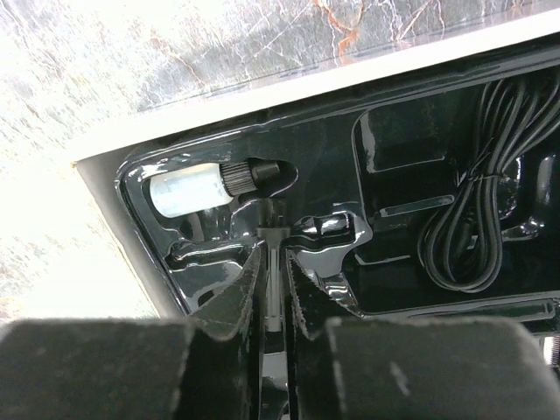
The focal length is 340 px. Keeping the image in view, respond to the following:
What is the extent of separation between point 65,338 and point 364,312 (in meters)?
0.153

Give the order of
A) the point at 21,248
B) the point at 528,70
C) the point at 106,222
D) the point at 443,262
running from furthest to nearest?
the point at 21,248 > the point at 443,262 > the point at 106,222 > the point at 528,70

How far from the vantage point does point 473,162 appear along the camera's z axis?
15.2 cm

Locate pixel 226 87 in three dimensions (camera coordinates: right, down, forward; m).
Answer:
(-0.026, -0.061, 0.168)

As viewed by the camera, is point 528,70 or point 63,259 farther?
point 63,259

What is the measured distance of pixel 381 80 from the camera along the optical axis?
0.367 feet

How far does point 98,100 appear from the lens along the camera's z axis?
176mm

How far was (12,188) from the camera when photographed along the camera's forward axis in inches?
8.08

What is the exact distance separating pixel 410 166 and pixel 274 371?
0.134 metres

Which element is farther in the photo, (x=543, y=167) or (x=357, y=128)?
(x=543, y=167)

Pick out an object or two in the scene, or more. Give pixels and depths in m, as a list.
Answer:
- black tray [402, 149]: 0.167 m
- little white bottle [188, 192]: 0.139 m

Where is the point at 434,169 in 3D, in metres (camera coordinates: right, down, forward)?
(0.075, -0.020, 0.164)

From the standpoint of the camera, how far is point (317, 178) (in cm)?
13.1

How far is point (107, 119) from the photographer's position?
180 millimetres

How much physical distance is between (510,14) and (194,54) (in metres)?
0.141

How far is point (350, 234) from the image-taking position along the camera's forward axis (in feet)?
0.475

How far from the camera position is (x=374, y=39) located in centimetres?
15.4
